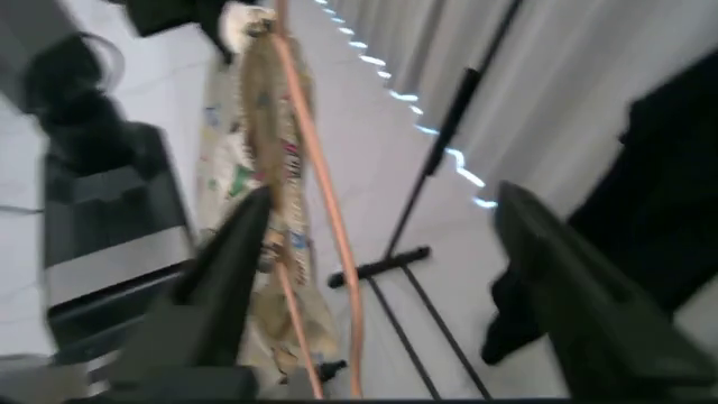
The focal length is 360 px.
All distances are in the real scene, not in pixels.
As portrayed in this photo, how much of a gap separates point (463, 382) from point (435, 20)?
157.0 cm

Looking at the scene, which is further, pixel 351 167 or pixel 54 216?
pixel 351 167

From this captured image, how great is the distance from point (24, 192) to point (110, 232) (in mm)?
1195

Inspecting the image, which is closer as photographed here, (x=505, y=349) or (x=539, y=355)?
(x=505, y=349)

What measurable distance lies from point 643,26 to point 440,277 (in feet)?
3.19

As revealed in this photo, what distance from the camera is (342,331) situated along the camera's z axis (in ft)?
3.63

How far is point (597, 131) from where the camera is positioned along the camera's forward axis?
1.18 metres

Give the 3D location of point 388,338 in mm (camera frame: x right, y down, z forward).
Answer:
(96, 418, 1108)

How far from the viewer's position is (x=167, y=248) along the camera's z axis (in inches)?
15.83

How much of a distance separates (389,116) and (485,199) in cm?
66.5

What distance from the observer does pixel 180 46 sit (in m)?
1.94

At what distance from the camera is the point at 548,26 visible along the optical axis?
1253 mm

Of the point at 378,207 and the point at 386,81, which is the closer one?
the point at 378,207

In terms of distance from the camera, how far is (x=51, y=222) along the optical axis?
405 mm

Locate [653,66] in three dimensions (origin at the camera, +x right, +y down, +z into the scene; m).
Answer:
(0.843, -0.385, 1.016)

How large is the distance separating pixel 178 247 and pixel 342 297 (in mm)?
826

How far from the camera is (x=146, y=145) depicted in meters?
0.48

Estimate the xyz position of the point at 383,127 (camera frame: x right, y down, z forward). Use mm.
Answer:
(131, -379, 1841)

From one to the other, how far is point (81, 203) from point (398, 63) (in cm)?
184.1

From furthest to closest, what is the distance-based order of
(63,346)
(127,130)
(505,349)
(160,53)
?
(160,53), (505,349), (127,130), (63,346)

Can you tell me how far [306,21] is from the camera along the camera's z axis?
2.52 meters

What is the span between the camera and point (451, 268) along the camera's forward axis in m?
1.33

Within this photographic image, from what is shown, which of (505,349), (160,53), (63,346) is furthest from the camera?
(160,53)
